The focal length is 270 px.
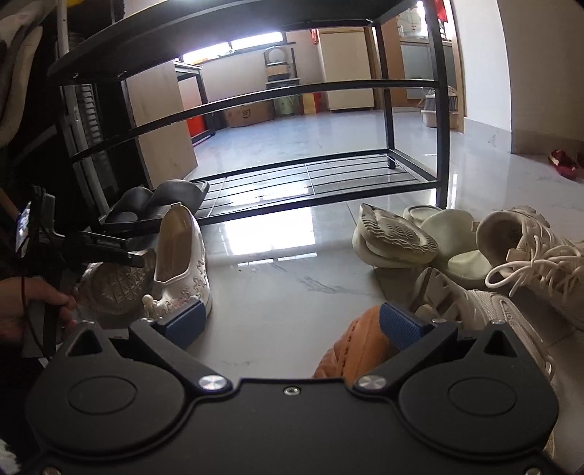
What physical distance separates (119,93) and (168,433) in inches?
35.09

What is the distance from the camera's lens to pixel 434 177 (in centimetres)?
49.0

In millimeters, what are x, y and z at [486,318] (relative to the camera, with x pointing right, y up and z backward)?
(152, -61, -169)

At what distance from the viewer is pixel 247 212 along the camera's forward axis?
502 millimetres

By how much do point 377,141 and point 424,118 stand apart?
20.57 inches

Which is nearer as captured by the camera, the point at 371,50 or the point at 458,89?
the point at 458,89

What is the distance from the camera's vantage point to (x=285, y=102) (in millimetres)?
2658

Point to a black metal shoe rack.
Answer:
(314,183)

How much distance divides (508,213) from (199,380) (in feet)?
1.198

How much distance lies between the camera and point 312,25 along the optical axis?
0.524 metres

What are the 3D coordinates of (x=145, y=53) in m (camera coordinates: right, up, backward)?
(-0.337, 0.426, -0.443)

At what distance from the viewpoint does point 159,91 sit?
83.9 centimetres

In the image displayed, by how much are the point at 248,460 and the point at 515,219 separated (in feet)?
1.187

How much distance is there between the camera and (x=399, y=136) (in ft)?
3.908

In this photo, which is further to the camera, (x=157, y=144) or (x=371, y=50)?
(x=371, y=50)

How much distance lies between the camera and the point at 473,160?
75.0cm

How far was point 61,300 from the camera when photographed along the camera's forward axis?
219 millimetres

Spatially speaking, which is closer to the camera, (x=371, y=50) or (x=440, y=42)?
(x=440, y=42)
